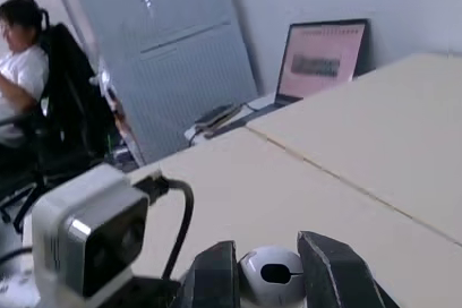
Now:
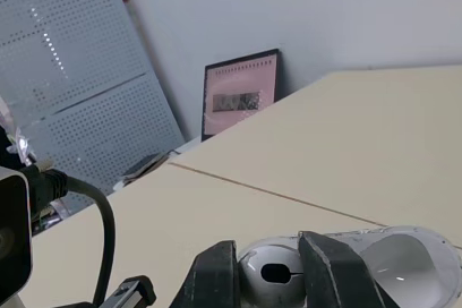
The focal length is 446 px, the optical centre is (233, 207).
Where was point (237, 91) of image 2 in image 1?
[318, 55]
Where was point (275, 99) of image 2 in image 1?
[356, 71]
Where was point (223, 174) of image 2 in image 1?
[292, 148]
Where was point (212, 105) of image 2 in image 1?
[291, 65]
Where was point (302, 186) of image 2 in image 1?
[366, 175]
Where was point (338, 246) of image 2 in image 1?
on the gripper
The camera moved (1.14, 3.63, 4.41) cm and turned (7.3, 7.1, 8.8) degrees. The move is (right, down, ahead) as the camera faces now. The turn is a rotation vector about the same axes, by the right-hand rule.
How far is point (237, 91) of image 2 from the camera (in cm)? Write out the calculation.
Same point in image 1: (318, 55)
Lens distortion: small
With the camera's turn undone = (318, 55) rotated by (-7.3, -7.1, -8.8) degrees = (241, 111)
Disparity in y = 111 - 91 = 20 px
Pixels from centre = 111 - 207 = -96 px
Depth = (focal length × move down - pixels from centre × move ahead) / disparity = (446 × 3.63 - (-96) × 4.41) / 20 = (1618.98 - (-423.36)) / 20 = 2042.34 / 20 = 102.1 cm
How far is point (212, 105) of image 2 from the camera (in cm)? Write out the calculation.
Same point in image 1: (291, 65)
Lens distortion: small
With the camera's turn undone = (291, 65) rotated by (-7.3, -7.1, -8.8) degrees = (217, 123)
Disparity in y = 123 - 105 = 18 px
Pixels from centre = 123 - 207 = -84 px
Depth = (focal length × move down - pixels from centre × move ahead) / disparity = (446 × 3.63 - (-84) × 4.41) / 18 = (1618.98 - (-370.44)) / 18 = 1989.42 / 18 = 110.5 cm
